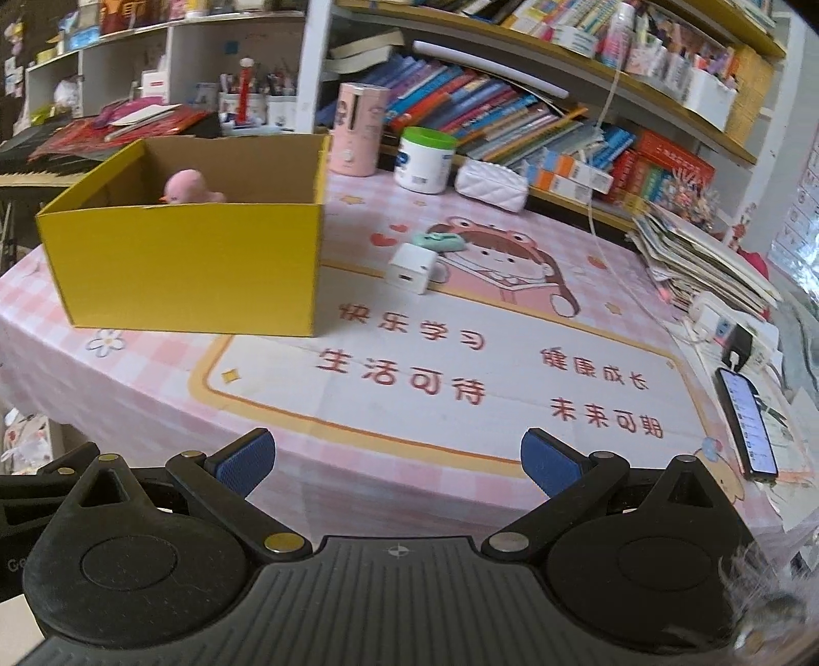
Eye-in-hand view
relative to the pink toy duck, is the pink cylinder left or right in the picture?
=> Right
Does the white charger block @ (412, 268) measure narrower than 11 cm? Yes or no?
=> Yes
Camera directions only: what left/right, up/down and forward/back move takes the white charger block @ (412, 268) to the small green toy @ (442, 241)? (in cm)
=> Right 4 cm; up 5 cm; forward 8 cm
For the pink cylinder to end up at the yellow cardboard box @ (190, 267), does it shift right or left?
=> Left
